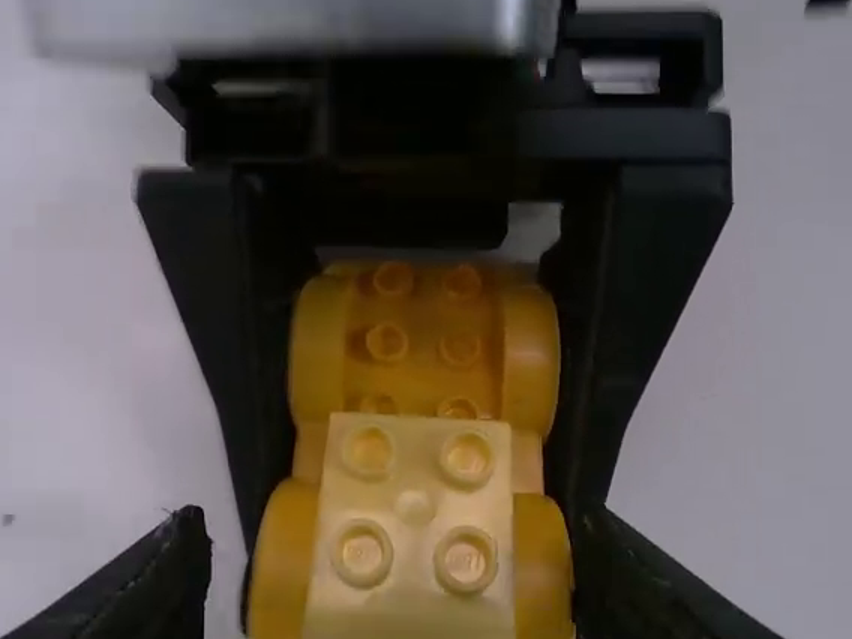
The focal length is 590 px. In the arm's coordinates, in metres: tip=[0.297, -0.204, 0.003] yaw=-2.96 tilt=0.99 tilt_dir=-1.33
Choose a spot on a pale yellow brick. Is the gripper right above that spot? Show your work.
Pale yellow brick: pixel (410, 488)
Where the gripper would land: (387, 540)
Offset right in the picture ~ 0.003 m
Offset up in the picture ~ 0.008 m
Picture right, in the arm's axes = (cos(yaw), sin(yaw)) = (cos(-2.96), sin(-2.96)) = (-0.984, -0.181)
Picture up, in the arm's axes = (-sin(yaw), cos(yaw)) = (0.181, -0.984)
Move = offset right * picture right + offset up * picture up = 0.003 * (-0.984, -0.181) + 0.008 * (0.181, -0.984) = (-0.002, -0.008) m
Goal = tip + move = (0.297, -0.204) + (-0.002, -0.008) = (0.295, -0.212) m
Distance to move = sqrt((-0.002)**2 + (-0.008)**2) = 0.008 m
Lined up (within 0.02 m)? 0.008 < 0.02, so yes
